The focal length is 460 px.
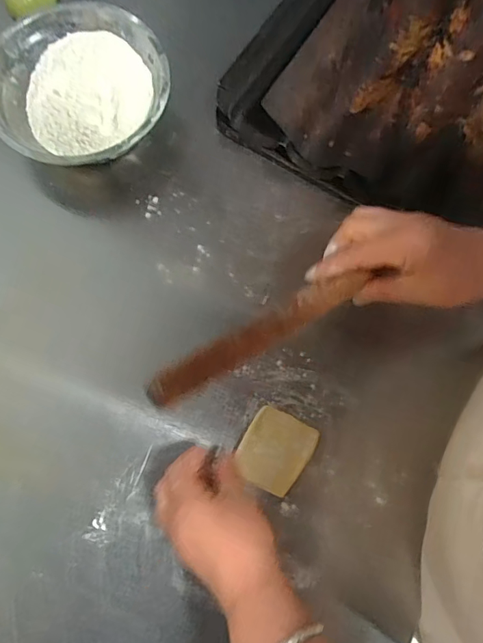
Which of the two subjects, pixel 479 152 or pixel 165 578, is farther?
pixel 479 152

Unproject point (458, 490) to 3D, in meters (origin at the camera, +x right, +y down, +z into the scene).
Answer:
(0.154, 0.120, 0.307)

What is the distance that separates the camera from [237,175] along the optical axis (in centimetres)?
53.3

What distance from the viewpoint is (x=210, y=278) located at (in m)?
0.486

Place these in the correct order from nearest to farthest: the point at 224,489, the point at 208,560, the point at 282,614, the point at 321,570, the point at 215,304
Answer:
the point at 282,614 → the point at 208,560 → the point at 224,489 → the point at 321,570 → the point at 215,304

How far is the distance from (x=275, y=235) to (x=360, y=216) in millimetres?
143

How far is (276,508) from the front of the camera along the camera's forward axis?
1.360ft

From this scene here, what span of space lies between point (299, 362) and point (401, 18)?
0.431 m

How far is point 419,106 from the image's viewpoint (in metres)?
0.514

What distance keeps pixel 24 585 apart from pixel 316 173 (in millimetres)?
495

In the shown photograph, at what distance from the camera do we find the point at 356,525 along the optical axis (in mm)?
412

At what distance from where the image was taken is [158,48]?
19.91 inches

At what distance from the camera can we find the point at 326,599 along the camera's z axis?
15.52 inches

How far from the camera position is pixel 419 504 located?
1.368 ft

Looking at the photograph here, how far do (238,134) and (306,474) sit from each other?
37.4 cm

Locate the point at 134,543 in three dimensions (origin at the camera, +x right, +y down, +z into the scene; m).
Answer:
(-0.099, 0.207, 0.415)

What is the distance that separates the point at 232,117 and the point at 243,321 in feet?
0.746

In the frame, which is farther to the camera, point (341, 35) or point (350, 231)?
point (341, 35)

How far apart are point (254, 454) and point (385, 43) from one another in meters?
0.493

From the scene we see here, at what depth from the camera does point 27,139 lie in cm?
51.8

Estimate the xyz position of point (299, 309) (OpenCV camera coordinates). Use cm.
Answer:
(4.7, -0.9, 35.8)

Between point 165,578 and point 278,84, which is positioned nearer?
point 165,578

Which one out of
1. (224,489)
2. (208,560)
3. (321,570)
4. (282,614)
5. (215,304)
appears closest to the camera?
(282,614)
